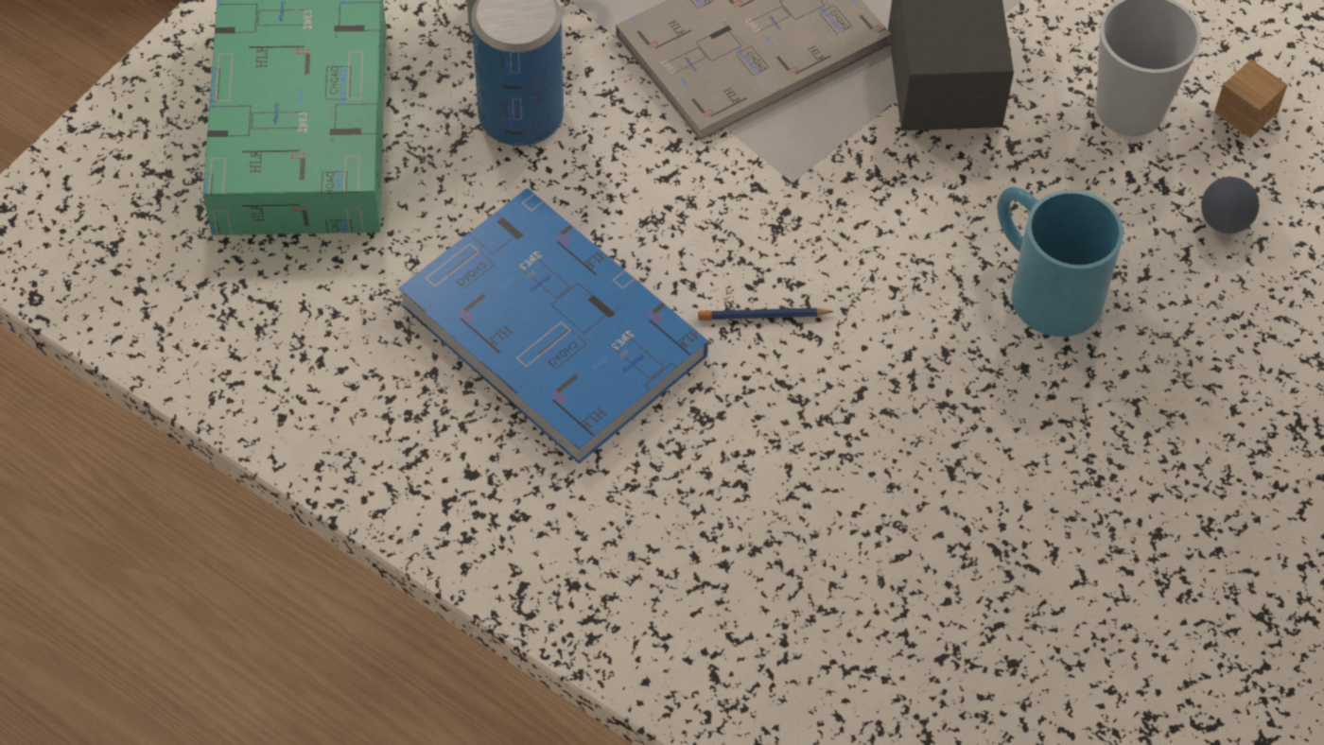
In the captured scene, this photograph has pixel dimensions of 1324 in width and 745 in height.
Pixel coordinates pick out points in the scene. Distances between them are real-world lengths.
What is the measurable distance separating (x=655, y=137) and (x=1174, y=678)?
0.574 meters

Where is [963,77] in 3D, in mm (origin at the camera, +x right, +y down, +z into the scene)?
(225, -220, 2008)

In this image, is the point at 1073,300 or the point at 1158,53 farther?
the point at 1158,53

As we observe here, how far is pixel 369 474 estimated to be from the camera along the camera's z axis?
6.209 feet

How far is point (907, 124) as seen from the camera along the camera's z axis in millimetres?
2053

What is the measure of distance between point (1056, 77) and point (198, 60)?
0.669 m

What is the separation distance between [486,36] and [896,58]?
1.089 feet

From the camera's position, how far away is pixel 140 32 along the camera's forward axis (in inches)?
127.37

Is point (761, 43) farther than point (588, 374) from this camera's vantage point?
Yes

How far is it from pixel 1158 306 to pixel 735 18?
0.403m

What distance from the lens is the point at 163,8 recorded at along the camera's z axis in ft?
10.682

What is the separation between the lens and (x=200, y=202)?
6.609ft

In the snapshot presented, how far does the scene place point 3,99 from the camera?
3178mm

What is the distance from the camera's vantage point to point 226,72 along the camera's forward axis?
2014 mm

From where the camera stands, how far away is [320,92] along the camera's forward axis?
200.5cm

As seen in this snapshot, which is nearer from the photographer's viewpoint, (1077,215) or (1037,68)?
(1077,215)

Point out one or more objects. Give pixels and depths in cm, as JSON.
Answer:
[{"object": "pencil", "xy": [760, 313], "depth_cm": 196.2}, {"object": "box", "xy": [950, 63], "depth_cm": 200.8}]

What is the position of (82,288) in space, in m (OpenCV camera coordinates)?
(-0.426, -0.062, 1.972)
